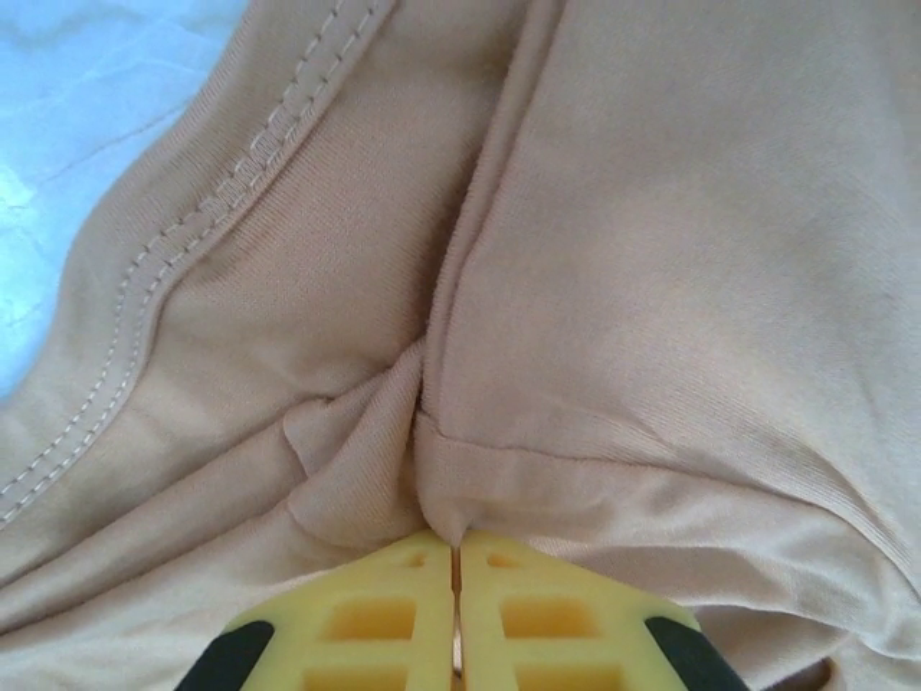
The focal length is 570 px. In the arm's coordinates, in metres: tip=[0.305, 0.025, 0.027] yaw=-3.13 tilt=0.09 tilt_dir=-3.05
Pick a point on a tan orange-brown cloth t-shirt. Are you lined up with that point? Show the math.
Tan orange-brown cloth t-shirt: at (549, 274)
Spot straight below the gripper: (453, 535)
Gap right in the picture ≈ 0.014 m
Gap up in the picture ≈ 0.047 m
Picture right, in the arm's axes = (cos(yaw), sin(yaw)) = (cos(-3.13), sin(-3.13)) = (-1.000, -0.012)
Picture up, in the arm's axes = (-sin(yaw), cos(yaw)) = (0.012, -1.000)
Move = gap right × picture right + gap up × picture up = 0.014 × (-1.000, -0.012) + 0.047 × (0.012, -1.000) = (-0.013, -0.047) m
New position = tip + move = (0.305, 0.025) + (-0.013, -0.047) = (0.292, -0.022) m
Distance to move = √((-0.013)² + (-0.047)²) = 0.049 m
Lined up (within 0.02 m)? 0.049 ≥ 0.02, so no
